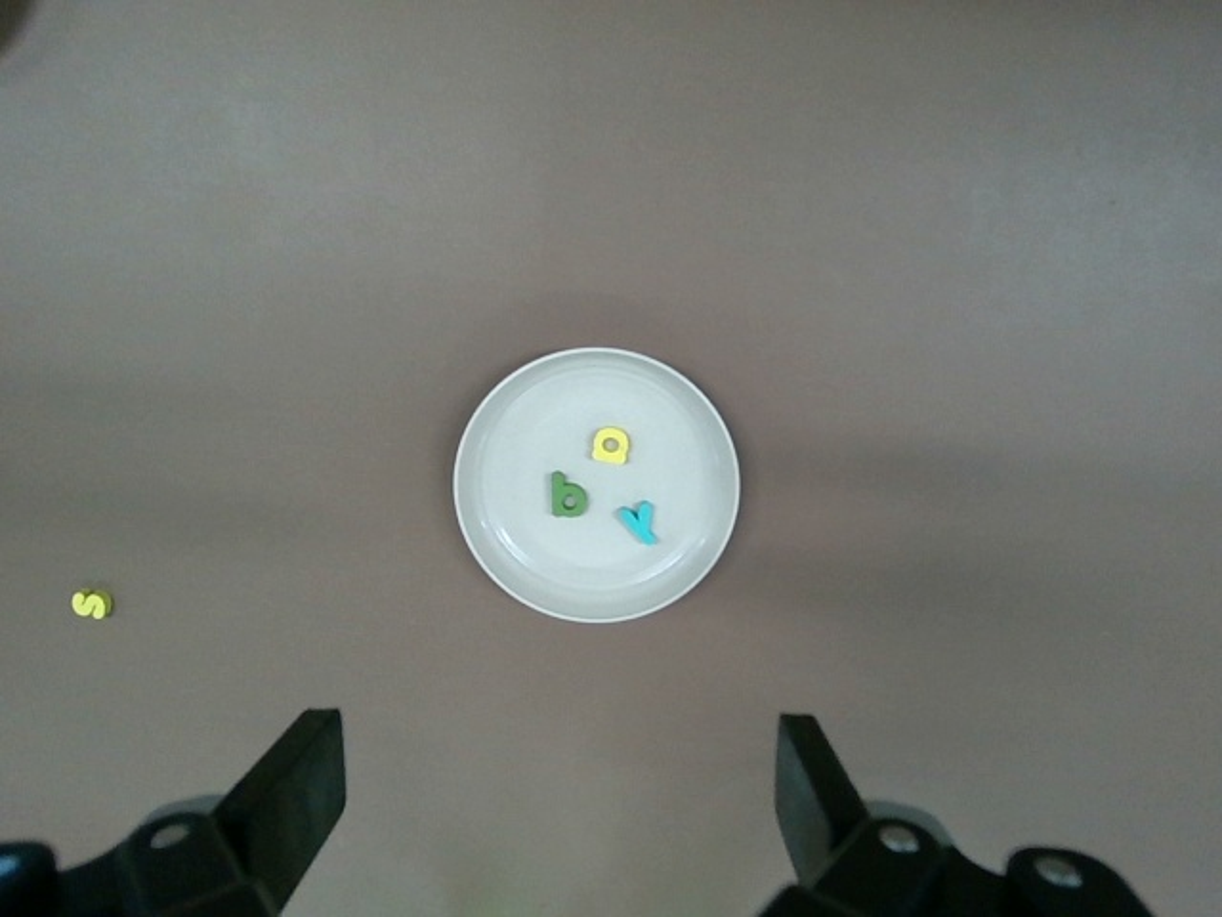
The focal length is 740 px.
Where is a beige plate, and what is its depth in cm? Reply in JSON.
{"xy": [573, 583], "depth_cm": 54.7}
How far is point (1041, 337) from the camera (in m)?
0.51
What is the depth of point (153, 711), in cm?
58.7
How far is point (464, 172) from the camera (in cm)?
48.9
